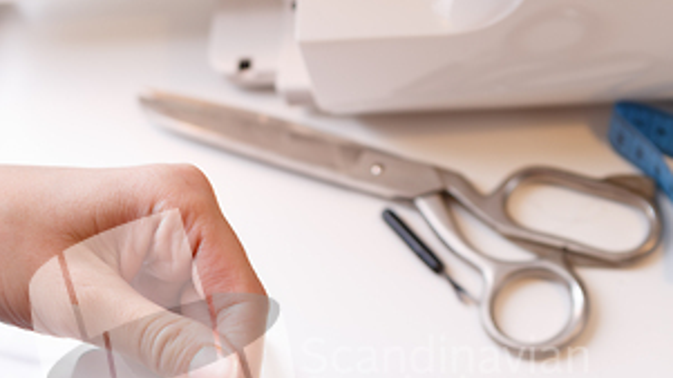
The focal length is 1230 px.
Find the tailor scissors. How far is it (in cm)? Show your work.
Pixel: (432, 200)
Endpoints: (141, 97), (629, 262)
Size in pixels = sqrt((629 - 141)**2 + (262 - 97)**2) = 515 px
Actual size ~ 22.0 cm
Depth = focal length * actual size / size in pixels = 1230 * 22.0 / 515 = 52.5 cm
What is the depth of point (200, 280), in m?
0.431
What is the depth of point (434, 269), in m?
0.509
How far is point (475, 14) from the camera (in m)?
0.487
